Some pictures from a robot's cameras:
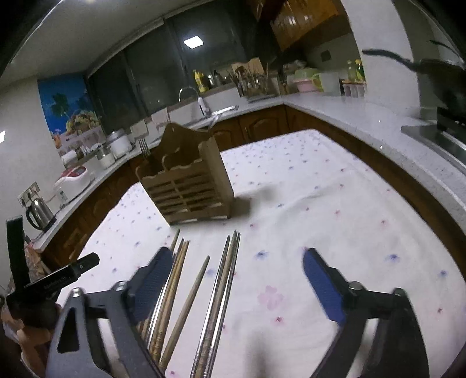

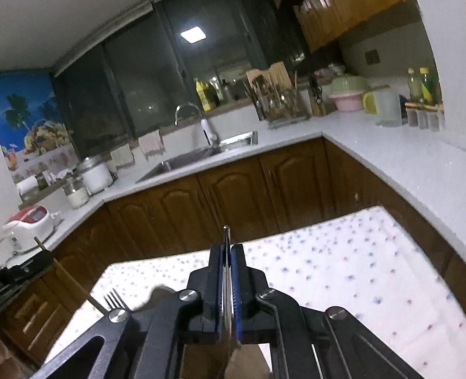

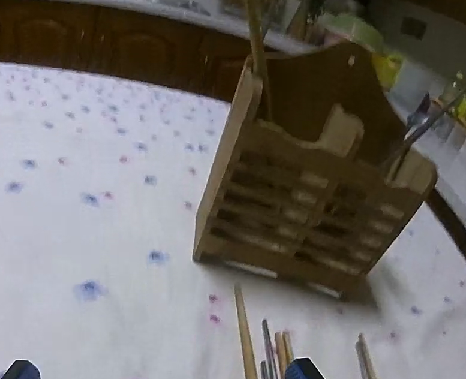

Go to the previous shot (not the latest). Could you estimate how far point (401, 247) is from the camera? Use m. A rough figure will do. 0.32
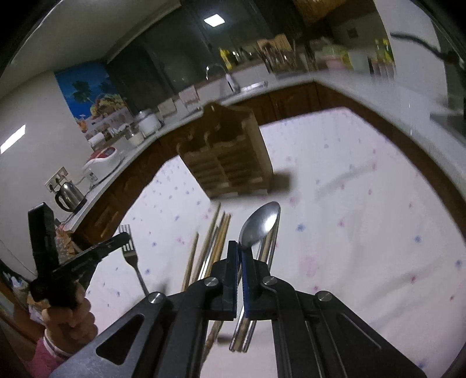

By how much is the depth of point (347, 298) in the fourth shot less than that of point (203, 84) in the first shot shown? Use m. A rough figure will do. 1.35
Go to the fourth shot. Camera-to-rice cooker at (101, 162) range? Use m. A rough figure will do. 1.02
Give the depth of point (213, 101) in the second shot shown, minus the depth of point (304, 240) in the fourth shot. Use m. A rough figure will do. 1.39
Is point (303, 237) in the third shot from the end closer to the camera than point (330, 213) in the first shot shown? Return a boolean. false
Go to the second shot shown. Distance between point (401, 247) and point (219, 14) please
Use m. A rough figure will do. 1.98
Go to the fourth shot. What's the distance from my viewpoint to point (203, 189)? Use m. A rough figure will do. 0.38
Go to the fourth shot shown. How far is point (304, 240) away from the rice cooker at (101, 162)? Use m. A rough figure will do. 1.38
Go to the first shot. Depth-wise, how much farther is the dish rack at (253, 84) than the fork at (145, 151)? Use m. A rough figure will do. 1.03
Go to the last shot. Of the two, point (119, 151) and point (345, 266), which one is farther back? point (119, 151)
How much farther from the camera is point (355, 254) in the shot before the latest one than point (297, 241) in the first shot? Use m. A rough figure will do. 0.05
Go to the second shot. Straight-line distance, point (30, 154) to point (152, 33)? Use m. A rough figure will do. 1.50
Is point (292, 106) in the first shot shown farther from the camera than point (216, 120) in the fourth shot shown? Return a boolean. true
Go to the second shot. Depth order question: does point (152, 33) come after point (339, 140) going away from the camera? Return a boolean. true
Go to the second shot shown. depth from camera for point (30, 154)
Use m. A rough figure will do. 1.37
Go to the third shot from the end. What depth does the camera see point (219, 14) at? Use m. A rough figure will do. 1.48
